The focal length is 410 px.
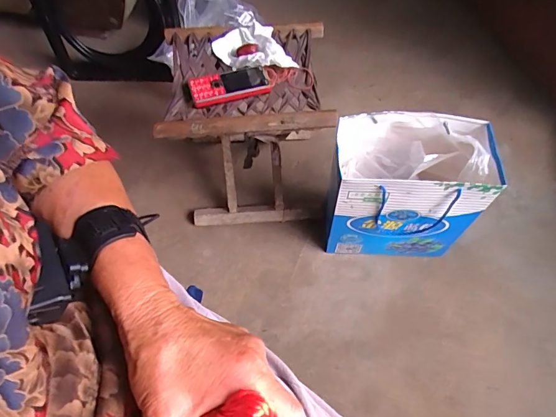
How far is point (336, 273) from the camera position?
2.706 ft

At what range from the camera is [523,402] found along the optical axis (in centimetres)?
69.7

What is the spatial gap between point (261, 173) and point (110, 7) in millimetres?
589

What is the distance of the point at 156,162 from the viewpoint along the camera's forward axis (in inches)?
40.90

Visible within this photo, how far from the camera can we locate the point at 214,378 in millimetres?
256

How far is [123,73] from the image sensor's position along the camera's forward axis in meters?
1.13

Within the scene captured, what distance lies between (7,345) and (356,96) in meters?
1.05

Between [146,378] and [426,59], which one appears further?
[426,59]

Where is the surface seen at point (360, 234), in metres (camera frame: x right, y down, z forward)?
(0.153, 0.048, 0.757)

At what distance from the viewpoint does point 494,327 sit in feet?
2.47

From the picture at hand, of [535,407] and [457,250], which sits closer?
[535,407]

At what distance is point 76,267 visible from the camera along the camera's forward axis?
11.33 inches

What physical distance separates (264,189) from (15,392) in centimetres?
77.4

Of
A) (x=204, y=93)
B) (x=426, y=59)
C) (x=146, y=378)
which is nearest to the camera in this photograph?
(x=146, y=378)

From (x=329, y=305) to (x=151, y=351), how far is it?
575 millimetres

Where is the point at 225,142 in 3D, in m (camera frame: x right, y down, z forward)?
(-0.105, -0.133, 0.814)

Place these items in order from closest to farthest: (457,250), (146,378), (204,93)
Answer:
(146,378)
(204,93)
(457,250)

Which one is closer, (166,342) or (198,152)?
(166,342)

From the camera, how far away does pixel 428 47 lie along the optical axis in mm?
1278

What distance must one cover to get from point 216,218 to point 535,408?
678 millimetres

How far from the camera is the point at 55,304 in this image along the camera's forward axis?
26.9 cm

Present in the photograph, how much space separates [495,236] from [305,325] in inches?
17.62

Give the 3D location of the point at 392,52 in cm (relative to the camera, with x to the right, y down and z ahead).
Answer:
(35.7, -48.5, 126.7)
